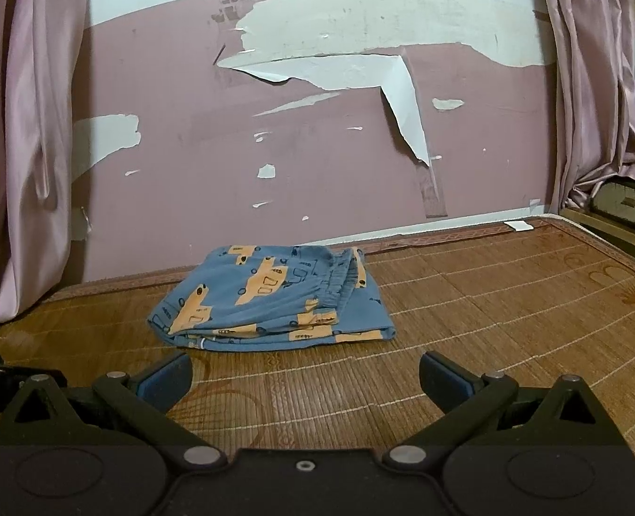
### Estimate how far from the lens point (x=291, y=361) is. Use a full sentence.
The distance from the camera to point (x=291, y=361) is 30.2 centimeters.

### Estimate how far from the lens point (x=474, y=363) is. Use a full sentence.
The distance from the camera to point (x=474, y=363) is 26.8 centimeters.

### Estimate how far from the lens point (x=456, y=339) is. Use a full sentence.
The distance from the camera to point (x=456, y=339) is 30.5 centimeters.

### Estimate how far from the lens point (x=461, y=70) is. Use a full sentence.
The distance from the camera to point (x=461, y=70) is 52.9 centimeters.

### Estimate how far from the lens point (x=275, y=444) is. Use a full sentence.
The distance from the camera to point (x=275, y=444) is 21.6 centimeters.

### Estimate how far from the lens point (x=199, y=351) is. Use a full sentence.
The distance from the camera to point (x=199, y=351) is 32.7 centimeters.

